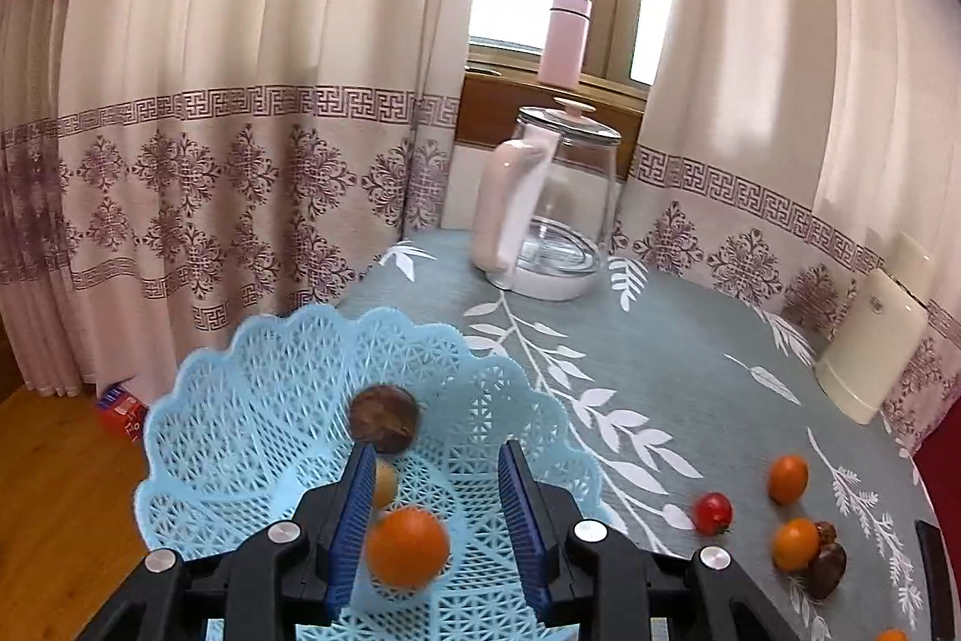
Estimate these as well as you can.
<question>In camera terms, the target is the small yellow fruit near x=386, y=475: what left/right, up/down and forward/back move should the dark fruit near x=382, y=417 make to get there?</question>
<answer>Right 0.005 m, down 0.025 m, back 0.029 m.</answer>
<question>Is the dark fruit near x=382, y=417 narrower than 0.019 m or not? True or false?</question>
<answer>False.</answer>
